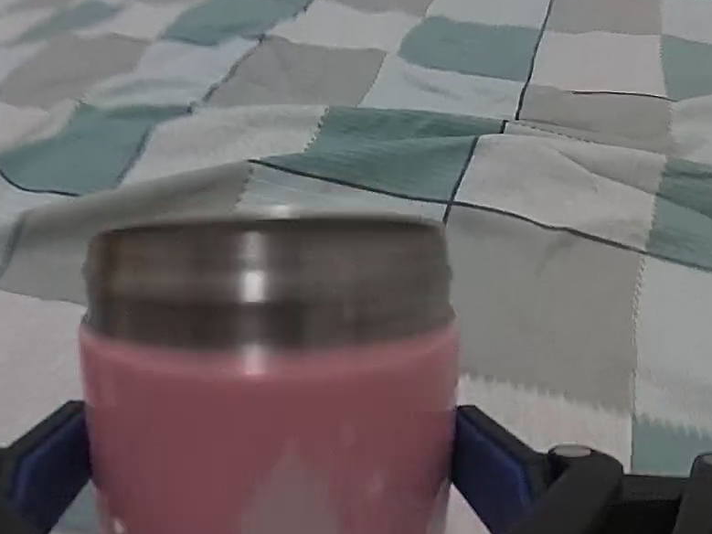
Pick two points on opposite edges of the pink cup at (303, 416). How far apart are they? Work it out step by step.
Physical size ≈ 6.3 cm
Edges: (88, 419), (452, 415)
Size in the image = √((452 − 88)² + (419 − 415)²) = 364 px
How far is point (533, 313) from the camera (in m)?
0.270
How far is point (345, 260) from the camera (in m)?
0.101
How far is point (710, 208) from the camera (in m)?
0.300
